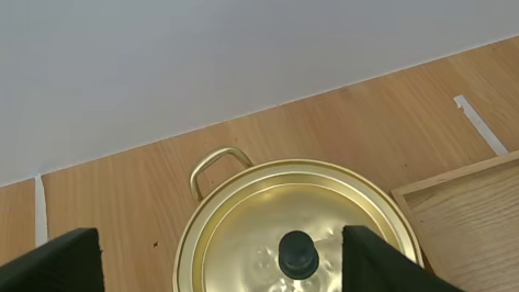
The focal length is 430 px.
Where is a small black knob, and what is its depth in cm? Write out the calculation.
Location: (299, 259)
Edges: (279, 255), (317, 255)
Span in pixels = 317 - 279 = 38 px
True span ≈ 2.5 cm
Depth = focal length · true span / span in pixels = 430 · 2.5 / 38 = 28.3 cm
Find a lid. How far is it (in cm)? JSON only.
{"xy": [257, 273], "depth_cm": 29.1}
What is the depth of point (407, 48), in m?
0.470
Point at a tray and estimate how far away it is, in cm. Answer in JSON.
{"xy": [482, 216], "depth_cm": 36.9}
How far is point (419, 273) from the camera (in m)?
0.082
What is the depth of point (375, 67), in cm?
47.9
